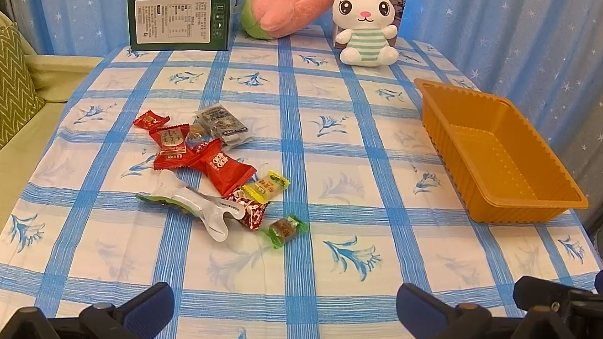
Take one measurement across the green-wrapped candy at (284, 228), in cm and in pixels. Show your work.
Physical size ≈ 3.7 cm
Opposite edges: (269, 239), (299, 218)
Apparent size = √((299 − 269)² + (239 − 218)²) = 37 px
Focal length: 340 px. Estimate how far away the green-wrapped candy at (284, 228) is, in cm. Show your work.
Distance from the camera = focal length × physical size ÷ apparent size = 340 × 3.7 ÷ 37 = 34.0 cm
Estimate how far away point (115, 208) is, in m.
0.340
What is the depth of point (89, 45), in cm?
106.4
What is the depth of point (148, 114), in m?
0.438
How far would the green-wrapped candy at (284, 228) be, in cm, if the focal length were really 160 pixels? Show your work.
Distance from the camera = focal length × physical size ÷ apparent size = 160 × 3.7 ÷ 37 = 16.0 cm
